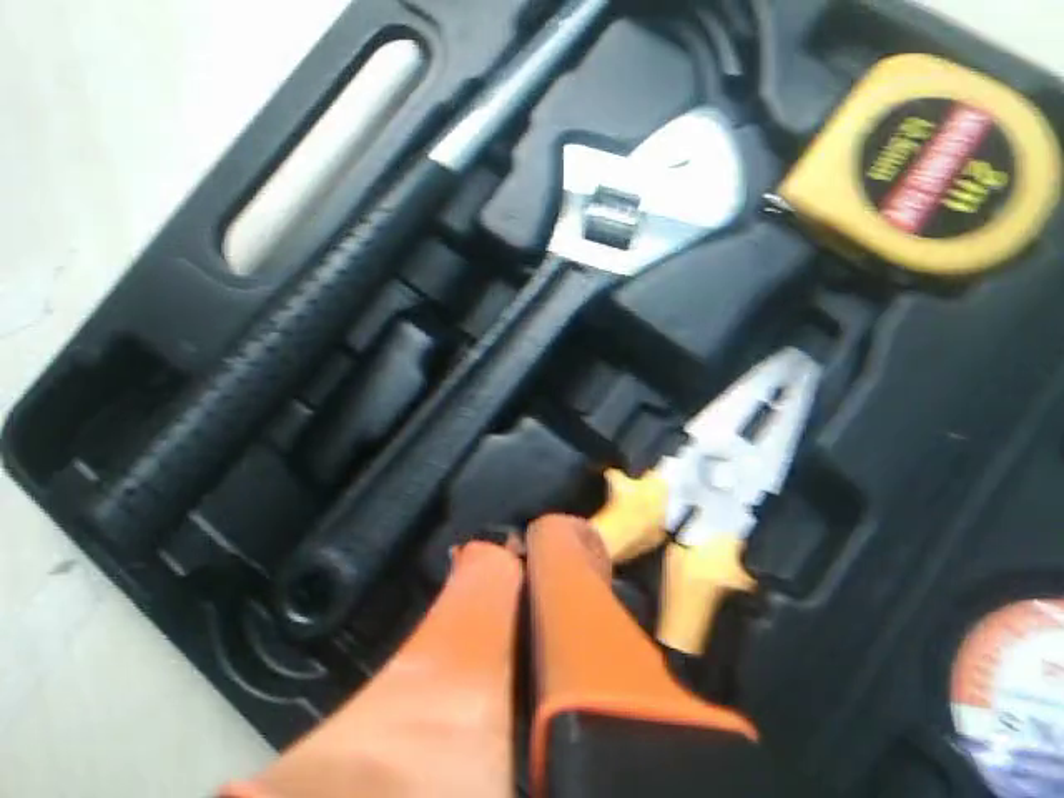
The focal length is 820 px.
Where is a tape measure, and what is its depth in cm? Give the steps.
Pixel: (925, 157)
Opposite edges: (842, 106), (1024, 246)
Apparent size = √((1024 - 842)² + (246 - 106)²) = 230 px
True size ≈ 6.0 cm
Depth = focal length × true size / apparent size = 820 × 6.0 / 230 = 21.4 cm
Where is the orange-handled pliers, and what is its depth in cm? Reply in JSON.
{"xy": [715, 481], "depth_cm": 21.8}
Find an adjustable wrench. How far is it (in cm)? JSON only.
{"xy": [499, 376], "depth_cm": 22.8}
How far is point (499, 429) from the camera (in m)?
0.227
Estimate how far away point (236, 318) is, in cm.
24.2
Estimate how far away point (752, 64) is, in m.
0.241
